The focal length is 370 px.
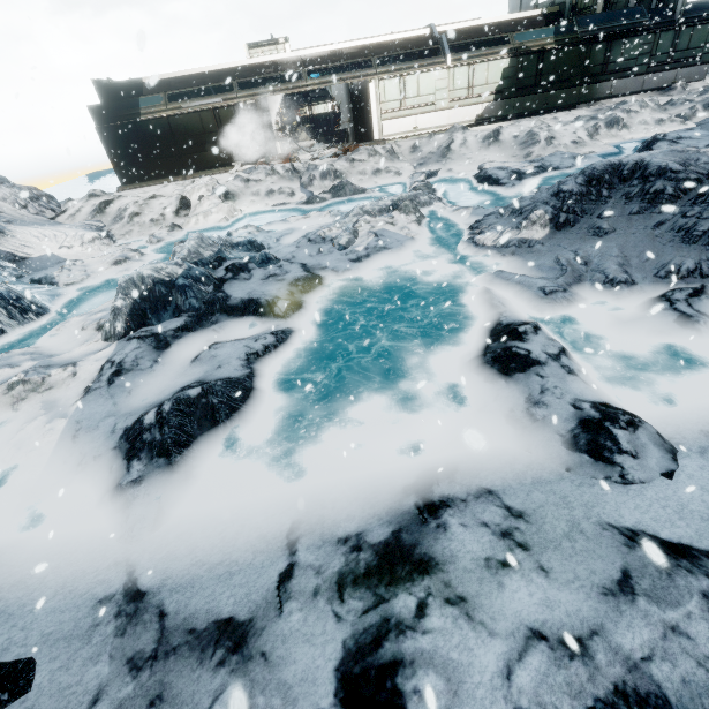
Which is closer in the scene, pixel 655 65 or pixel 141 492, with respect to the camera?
pixel 141 492

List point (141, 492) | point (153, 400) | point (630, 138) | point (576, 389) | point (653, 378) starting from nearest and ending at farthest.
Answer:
point (141, 492) < point (576, 389) < point (653, 378) < point (153, 400) < point (630, 138)

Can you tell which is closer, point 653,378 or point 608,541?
point 608,541

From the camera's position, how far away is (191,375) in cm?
617

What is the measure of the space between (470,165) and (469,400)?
14782mm

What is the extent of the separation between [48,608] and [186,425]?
216cm

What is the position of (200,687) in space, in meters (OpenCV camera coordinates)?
(-1.10, 2.37, 2.59)

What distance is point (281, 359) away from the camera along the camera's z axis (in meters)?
6.47

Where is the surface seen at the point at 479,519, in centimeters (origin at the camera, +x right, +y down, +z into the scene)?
(115, 152, 341)

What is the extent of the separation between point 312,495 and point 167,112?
21.9m

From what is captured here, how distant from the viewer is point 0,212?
14.7 meters

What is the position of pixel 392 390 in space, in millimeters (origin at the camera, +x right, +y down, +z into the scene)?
(572, 544, 5600)

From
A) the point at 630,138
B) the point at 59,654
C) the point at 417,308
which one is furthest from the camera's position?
the point at 630,138

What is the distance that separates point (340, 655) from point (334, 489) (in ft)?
5.55

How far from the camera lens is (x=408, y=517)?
3.62m

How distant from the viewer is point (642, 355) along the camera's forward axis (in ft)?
17.9

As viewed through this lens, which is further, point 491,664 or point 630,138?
point 630,138

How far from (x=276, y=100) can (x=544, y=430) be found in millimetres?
20226

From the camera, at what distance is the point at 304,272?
8509 millimetres

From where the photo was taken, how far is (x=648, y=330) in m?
5.72

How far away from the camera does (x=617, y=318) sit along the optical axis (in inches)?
238

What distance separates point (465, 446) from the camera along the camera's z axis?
4507 millimetres

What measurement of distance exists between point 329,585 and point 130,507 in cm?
267
